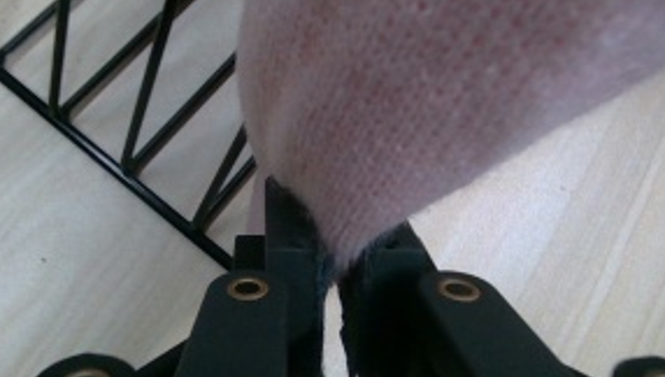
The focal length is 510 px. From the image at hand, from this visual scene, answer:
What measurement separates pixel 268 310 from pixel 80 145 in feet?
0.432

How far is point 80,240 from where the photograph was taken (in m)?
0.162

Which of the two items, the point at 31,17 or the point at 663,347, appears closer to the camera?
the point at 31,17

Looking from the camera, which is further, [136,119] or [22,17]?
[22,17]

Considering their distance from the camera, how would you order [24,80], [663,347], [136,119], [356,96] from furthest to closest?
[663,347], [24,80], [136,119], [356,96]

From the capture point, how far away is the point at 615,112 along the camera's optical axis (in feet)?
0.729

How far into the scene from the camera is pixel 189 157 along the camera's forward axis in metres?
0.178

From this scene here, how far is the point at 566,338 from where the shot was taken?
0.193 m

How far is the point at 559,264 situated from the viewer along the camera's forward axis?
0.656 ft

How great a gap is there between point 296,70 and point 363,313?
0.040 meters

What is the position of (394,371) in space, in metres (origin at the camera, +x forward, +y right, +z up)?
(0.085, 0.010, -0.030)

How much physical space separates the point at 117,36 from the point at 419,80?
154mm

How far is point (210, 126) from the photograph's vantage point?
18.3 centimetres

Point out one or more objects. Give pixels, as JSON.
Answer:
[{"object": "cloth", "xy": [482, 38]}]

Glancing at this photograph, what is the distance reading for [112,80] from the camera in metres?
0.178

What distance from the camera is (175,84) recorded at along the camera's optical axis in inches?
7.21

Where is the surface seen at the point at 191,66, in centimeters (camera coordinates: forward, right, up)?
(18.6, -5.4, 4.6)

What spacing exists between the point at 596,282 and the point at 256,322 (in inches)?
6.86
